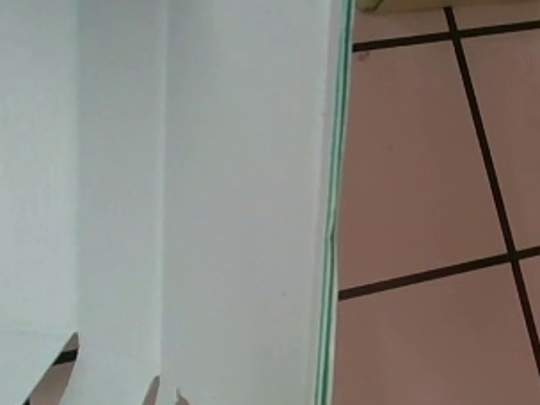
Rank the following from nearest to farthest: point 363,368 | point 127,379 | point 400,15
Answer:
point 127,379 → point 363,368 → point 400,15

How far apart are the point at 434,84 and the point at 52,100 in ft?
0.517

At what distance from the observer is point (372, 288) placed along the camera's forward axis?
0.277 meters

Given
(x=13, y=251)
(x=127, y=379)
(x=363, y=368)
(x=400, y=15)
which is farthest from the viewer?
(x=400, y=15)

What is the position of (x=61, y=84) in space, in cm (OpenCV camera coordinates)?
(-6.7, -3.8, 23.3)

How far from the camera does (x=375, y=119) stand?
0.293m

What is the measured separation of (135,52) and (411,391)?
163 millimetres

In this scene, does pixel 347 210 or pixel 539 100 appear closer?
pixel 347 210

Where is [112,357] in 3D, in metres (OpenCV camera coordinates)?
(-0.049, 0.049, 0.220)

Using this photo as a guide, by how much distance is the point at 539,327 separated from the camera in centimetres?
28.7

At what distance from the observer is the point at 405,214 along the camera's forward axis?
0.940ft

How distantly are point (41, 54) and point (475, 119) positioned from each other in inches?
6.95

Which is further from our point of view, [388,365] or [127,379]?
[388,365]

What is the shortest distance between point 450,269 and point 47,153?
162 millimetres

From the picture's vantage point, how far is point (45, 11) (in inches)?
9.11

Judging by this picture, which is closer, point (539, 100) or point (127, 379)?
point (127, 379)

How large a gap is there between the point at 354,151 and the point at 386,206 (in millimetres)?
26

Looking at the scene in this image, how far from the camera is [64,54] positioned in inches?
9.14

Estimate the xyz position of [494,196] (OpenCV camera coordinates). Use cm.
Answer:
(9.6, -0.3, 29.6)

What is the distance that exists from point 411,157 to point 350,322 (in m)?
0.074

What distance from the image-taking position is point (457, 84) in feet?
0.997

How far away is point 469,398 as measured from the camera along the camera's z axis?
275 millimetres

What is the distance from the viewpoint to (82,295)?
0.765ft
